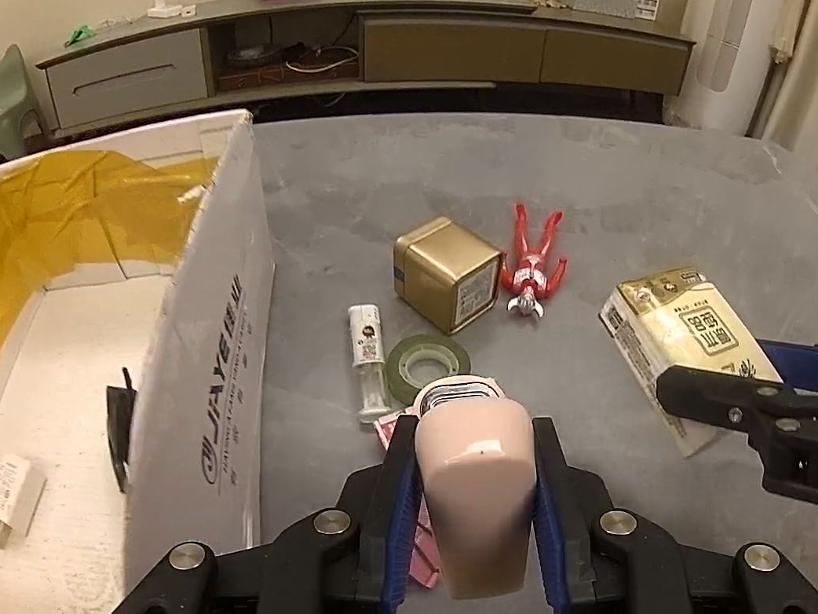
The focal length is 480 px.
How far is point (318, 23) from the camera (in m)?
1.45
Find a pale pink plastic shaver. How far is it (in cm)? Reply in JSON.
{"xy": [474, 492], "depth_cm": 9.1}
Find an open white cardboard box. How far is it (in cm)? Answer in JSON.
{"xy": [223, 355], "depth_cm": 18.4}
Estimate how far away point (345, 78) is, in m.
1.36
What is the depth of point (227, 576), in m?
0.07
